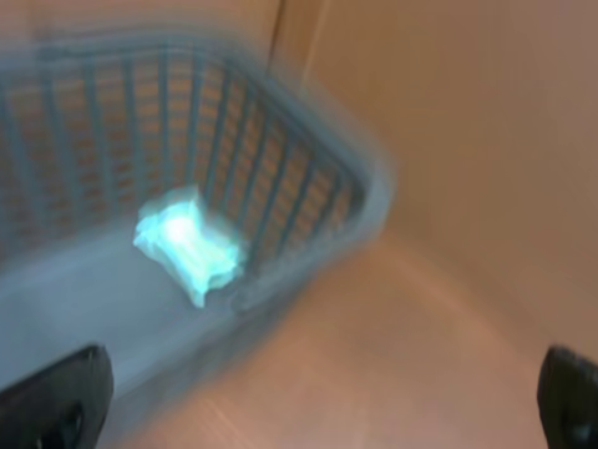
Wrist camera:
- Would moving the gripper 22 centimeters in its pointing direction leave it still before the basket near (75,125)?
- Yes
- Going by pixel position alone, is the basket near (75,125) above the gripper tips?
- Yes.
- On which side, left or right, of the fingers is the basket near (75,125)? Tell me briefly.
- With respect to the fingers, the basket near (75,125) is located on the left.
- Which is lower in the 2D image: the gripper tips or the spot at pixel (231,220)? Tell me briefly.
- In the 2D image, the gripper tips appear lower than the spot at pixel (231,220).
